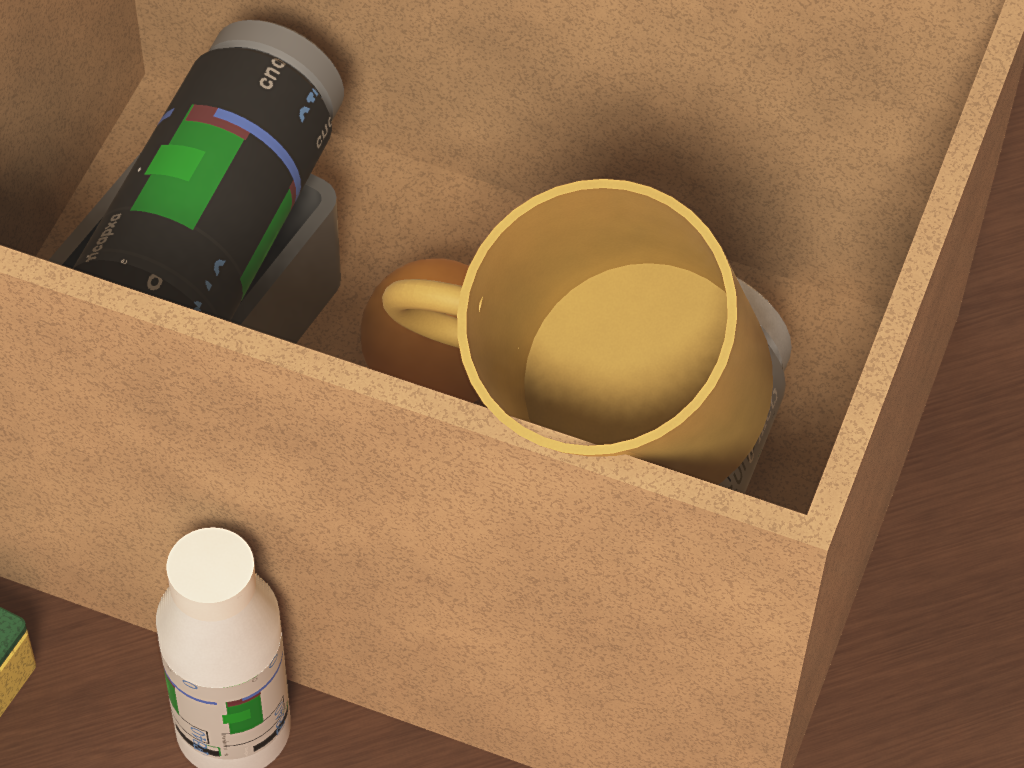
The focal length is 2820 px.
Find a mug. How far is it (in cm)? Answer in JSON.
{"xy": [606, 329], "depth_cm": 98.4}
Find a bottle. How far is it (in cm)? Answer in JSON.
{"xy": [223, 654], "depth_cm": 98.6}
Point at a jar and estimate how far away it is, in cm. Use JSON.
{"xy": [220, 171], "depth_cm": 107.0}
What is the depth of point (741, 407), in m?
0.92
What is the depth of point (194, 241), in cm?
105.3
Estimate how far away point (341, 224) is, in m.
1.20
